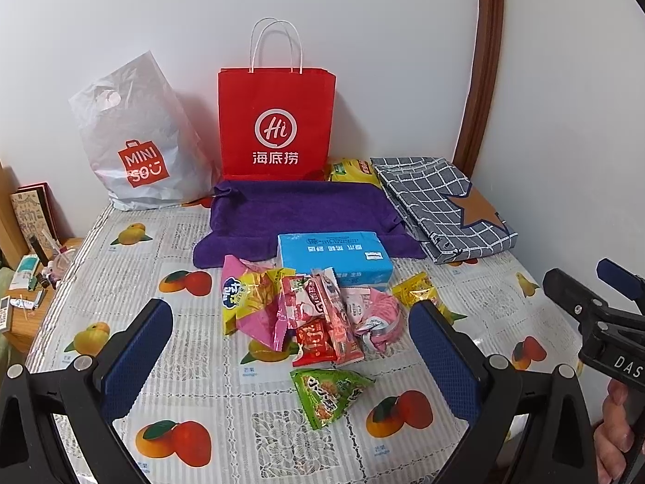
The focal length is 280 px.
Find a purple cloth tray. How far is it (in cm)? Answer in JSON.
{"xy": [251, 213], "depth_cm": 55.8}
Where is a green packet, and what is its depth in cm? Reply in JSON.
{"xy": [328, 392], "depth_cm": 24.5}
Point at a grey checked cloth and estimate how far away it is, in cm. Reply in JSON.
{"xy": [418, 184], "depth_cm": 64.3}
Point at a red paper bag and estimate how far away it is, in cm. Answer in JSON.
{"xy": [274, 113], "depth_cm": 53.0}
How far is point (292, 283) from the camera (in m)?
0.336
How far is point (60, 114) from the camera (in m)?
0.517
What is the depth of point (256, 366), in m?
0.292
